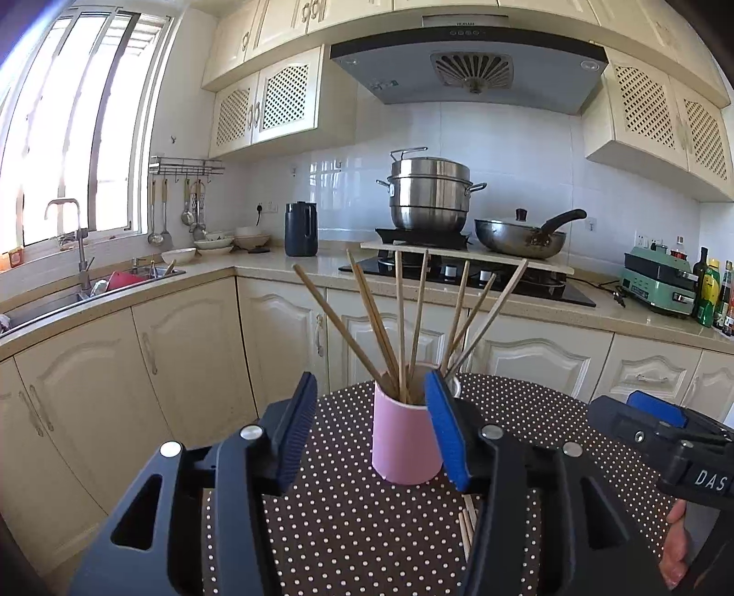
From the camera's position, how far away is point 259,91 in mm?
1002

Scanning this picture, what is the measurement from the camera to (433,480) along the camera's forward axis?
10.19 inches

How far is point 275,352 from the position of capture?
0.999m

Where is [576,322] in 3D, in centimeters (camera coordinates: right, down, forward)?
(49.9, 3.8, 54.8)

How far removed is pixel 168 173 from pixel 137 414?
44.76 inches

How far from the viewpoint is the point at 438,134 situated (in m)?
1.061

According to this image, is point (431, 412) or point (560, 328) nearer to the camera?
point (431, 412)

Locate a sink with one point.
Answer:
[69, 298]

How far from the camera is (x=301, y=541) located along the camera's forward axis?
18.1 centimetres

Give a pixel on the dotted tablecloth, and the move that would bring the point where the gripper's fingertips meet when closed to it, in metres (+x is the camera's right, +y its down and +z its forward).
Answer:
[358, 518], offset (-0.010, 0.167, 0.082)

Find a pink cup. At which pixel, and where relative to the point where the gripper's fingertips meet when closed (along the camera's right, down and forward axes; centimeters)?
[402, 440], offset (3.0, 8.7, 10.5)

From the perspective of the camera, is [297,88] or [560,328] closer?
[560,328]

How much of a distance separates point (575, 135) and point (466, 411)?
135.2 centimetres

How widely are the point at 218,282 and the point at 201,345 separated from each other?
234 mm

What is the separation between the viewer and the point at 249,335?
103.4 cm

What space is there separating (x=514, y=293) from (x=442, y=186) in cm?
39.1

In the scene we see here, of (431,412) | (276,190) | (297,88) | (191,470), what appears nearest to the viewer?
(191,470)

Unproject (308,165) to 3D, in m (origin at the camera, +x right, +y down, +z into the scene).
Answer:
(-0.332, -0.765, 1.366)

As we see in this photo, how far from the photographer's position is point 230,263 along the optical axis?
1000 millimetres

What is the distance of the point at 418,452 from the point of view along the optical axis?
237mm
